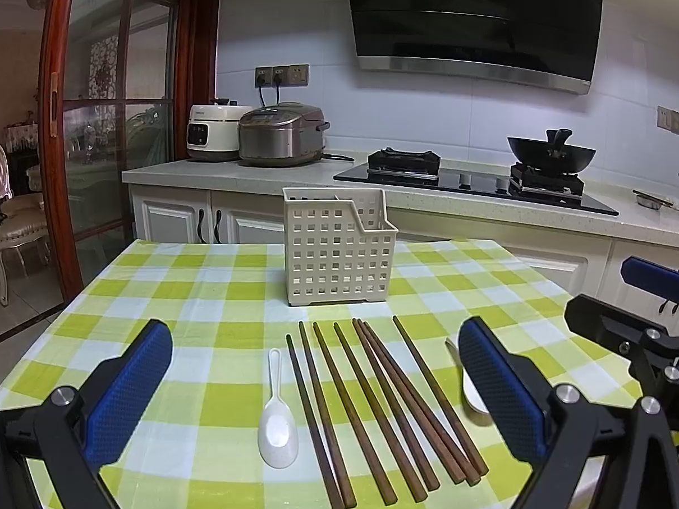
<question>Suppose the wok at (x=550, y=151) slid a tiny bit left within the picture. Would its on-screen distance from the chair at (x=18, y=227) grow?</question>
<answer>no</answer>
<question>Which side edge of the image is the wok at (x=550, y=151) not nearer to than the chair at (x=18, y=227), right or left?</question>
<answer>left</answer>
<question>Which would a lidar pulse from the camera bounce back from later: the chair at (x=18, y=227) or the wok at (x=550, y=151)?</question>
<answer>the chair</answer>
